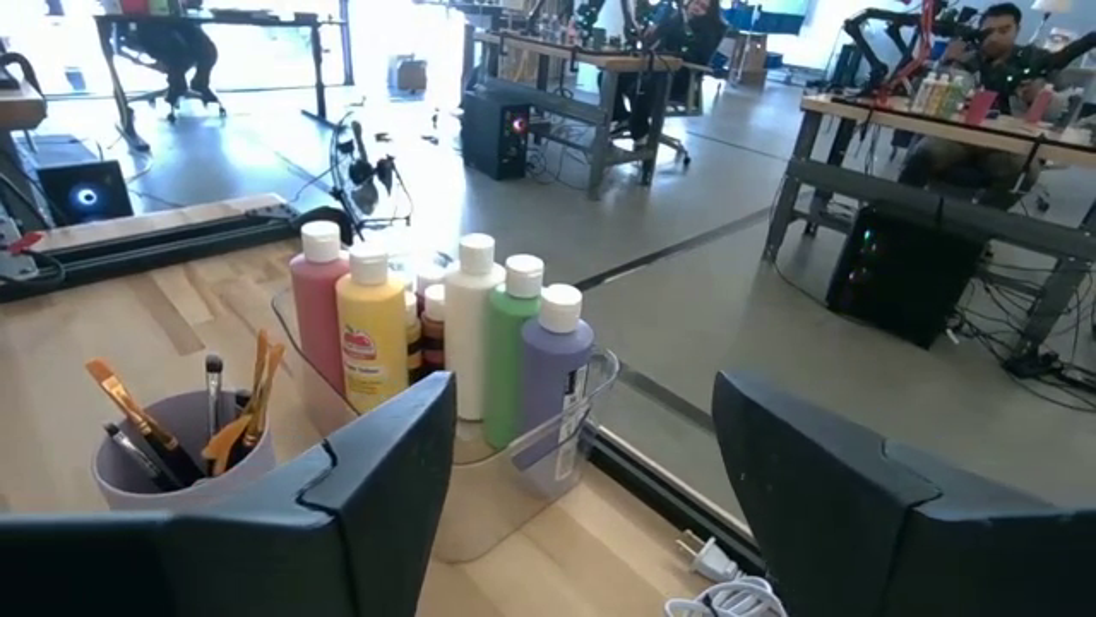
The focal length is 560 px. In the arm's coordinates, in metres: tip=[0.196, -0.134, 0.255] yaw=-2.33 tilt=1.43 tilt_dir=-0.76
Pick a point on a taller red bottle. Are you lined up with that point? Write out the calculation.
Taller red bottle: pixel (317, 266)
Spot straight below the gripper: below the image
Gap right in the image ≈ -0.178 m
Gap up in the image ≈ 0.295 m
Image right, in the arm's axes = (cos(yaw), sin(yaw)) = (cos(-2.33), sin(-2.33)) = (-0.688, -0.725)
Image up, in the arm's axes = (-sin(yaw), cos(yaw)) = (0.725, -0.688)
Move = gap right · image right + gap up · image up = -0.178 · (-0.688, -0.725) + 0.295 · (0.725, -0.688) = (0.336, -0.074) m
Target = tip + move = (0.196, -0.134) + (0.336, -0.074) = (0.532, -0.208) m
Length of the move = √(0.336² + (-0.074)²) = 0.344 m
Lined up (within 0.02 m)? 0.344 ≥ 0.02, so no
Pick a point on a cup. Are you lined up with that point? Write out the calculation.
Cup: pixel (180, 412)
Spot straight below the gripper: below the image
Gap right in the image ≈ -0.206 m
Gap up in the image ≈ 0.152 m
Image right, in the arm's axes = (cos(yaw), sin(yaw)) = (cos(-2.33), sin(-2.33)) = (-0.688, -0.725)
Image up, in the arm's axes = (-sin(yaw), cos(yaw)) = (0.725, -0.688)
Move = gap right · image right + gap up · image up = -0.206 · (-0.688, -0.725) + 0.152 · (0.725, -0.688) = (0.252, 0.045) m
Target = tip + move = (0.196, -0.134) + (0.252, 0.045) = (0.448, -0.089) m
Length of the move = √(0.252² + 0.045²) = 0.256 m
Lined up (within 0.02 m)? 0.256 ≥ 0.02, so no
